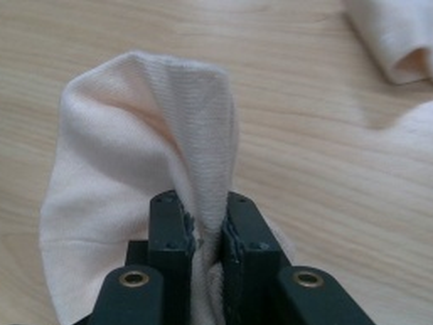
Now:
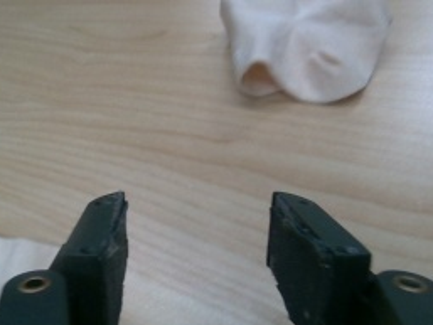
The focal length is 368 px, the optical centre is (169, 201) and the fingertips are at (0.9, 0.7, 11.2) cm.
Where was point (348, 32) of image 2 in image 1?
out of view
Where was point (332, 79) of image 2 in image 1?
out of view
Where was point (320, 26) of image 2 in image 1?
out of view
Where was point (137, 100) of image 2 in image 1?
[259, 78]
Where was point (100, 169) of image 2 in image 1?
[241, 149]
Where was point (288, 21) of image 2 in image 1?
out of view
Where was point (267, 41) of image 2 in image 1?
[426, 26]
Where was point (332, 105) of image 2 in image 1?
out of view
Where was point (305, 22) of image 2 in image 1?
out of view
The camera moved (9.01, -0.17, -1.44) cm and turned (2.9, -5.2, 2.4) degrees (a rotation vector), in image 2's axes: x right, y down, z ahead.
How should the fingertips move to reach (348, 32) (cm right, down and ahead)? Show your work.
Match in image 1: out of view, so can't triangulate
Depth by eye ≈ 19.5 cm
Right of the camera ≈ 9.6 cm
Down from the camera ≈ -9.1 cm
Offset = (right, down, depth) - fingertips = (9.6, -9.1, 19.5) - (0.9, 0.7, 11.2) = (8.7, -9.8, 8.3) cm
Is that point where the fingertips would close? no
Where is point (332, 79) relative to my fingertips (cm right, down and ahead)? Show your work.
Match in image 1: out of view, so can't triangulate
Depth by eye ≈ 18.4 cm
Right of the camera = (x - centre x) · depth / focal length = (332 - 169) · 18.4 / 368 = 8.2 cm
Down from the camera = (y - centre y) · depth / focal length = (79 - 201) · 18.4 / 368 = -6.1 cm
Offset = (right, down, depth) - fingertips = (8.2, -6.1, 18.4) - (0.9, 0.7, 11.2) = (7.3, -6.8, 7.2) cm
Is that point where the fingertips would close? no
